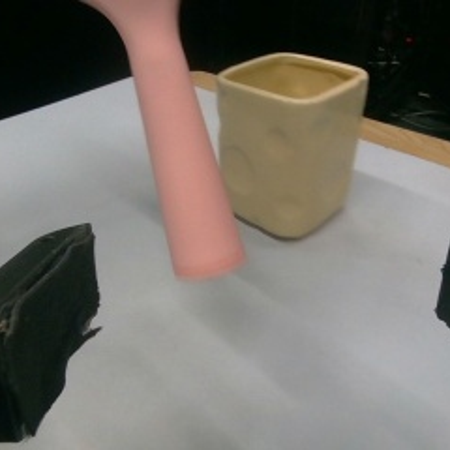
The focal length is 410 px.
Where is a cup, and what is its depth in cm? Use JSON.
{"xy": [269, 120], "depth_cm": 25.2}
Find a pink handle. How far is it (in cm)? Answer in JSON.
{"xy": [205, 248], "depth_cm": 14.9}
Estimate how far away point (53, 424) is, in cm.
20.4
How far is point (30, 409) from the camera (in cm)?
6.7
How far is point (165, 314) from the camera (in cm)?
25.8
